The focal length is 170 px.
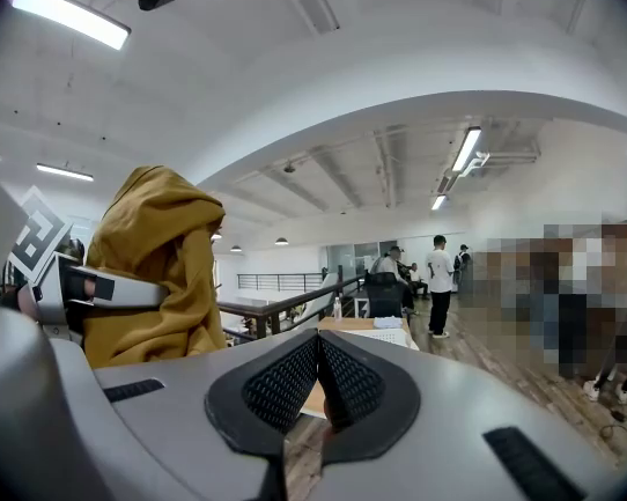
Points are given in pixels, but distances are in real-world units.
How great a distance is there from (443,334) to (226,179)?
3688 millimetres

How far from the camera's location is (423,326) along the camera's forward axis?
2889 millimetres

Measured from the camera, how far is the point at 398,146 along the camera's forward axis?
113.34 inches

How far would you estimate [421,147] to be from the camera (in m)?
2.820

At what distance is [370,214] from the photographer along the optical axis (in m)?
5.788

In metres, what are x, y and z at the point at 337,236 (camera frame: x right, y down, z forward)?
(0.825, -0.480, 6.000)

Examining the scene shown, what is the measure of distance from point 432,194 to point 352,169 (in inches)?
123.92

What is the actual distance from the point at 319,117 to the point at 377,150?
2.547m

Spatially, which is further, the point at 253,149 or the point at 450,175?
the point at 450,175

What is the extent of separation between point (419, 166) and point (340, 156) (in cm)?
194.5

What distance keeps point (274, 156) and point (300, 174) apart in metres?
3.057

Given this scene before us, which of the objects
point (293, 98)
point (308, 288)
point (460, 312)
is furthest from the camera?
point (308, 288)

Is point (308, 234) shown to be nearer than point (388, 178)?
No

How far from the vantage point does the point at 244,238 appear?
21.970ft

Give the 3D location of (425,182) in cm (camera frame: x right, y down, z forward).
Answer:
(317.9, -193.2, 423.6)

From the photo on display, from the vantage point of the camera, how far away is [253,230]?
6672mm

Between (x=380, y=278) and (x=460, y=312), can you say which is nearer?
(x=380, y=278)

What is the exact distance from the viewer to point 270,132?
1094 mm

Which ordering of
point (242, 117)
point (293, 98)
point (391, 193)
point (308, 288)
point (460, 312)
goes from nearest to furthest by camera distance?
point (293, 98) → point (242, 117) → point (460, 312) → point (391, 193) → point (308, 288)

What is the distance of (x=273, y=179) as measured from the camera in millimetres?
4049

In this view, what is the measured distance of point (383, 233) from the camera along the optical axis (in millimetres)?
5617

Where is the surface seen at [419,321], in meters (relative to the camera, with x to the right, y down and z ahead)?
(2.237, 1.521, 3.232)

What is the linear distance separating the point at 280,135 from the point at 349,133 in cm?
46.4
